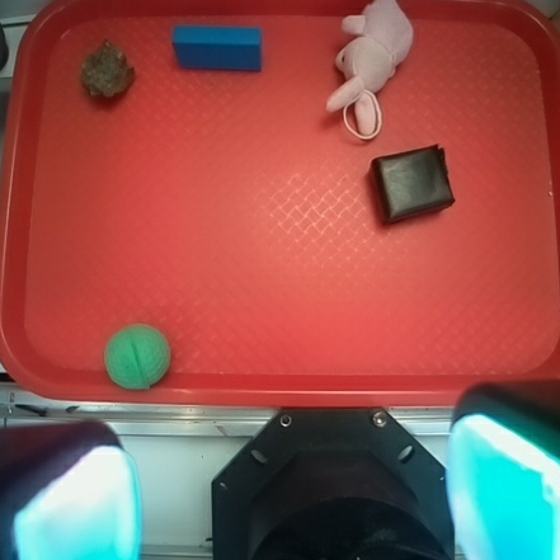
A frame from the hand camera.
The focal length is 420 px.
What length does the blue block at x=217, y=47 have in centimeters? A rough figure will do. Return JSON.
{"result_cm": 7}

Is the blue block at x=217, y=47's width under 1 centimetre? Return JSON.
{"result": false}

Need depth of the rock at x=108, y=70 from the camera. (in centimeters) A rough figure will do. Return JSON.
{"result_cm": 31}

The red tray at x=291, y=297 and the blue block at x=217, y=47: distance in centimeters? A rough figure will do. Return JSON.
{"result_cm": 20}

